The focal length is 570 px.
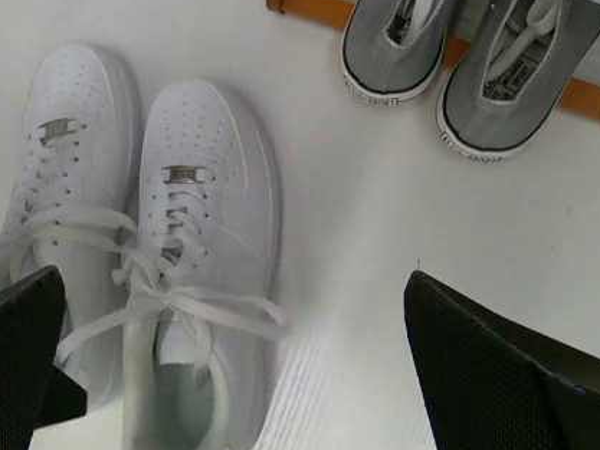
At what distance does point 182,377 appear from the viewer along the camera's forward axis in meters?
0.348

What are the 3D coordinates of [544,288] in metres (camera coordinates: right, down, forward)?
(0.163, 0.042, 0.396)

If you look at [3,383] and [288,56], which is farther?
[288,56]

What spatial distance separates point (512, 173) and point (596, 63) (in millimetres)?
94

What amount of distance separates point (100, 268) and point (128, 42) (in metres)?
0.192

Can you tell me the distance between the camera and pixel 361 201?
0.414m

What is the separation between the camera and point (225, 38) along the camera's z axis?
43.8 centimetres

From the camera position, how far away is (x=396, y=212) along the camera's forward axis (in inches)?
16.15

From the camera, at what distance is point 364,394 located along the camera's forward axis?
0.400 metres

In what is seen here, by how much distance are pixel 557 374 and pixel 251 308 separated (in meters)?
0.293

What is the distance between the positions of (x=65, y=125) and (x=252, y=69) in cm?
14.8

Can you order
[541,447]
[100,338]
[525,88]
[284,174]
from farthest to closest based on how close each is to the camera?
[284,174], [100,338], [525,88], [541,447]

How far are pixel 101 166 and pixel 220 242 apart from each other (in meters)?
0.115

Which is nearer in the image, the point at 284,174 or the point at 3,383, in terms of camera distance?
the point at 3,383

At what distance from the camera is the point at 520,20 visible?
1.065ft

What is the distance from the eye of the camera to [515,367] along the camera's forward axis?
93mm

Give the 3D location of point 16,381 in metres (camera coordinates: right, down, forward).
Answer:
(-0.060, 0.033, 0.113)

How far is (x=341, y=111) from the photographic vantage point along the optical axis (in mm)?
422

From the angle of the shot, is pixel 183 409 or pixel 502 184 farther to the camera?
pixel 502 184

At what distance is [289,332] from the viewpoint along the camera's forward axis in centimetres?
40.9

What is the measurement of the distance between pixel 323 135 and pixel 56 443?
0.312 meters

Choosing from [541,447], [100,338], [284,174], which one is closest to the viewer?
[541,447]

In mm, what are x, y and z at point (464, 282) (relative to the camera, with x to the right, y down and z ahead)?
(112, 39, 401)
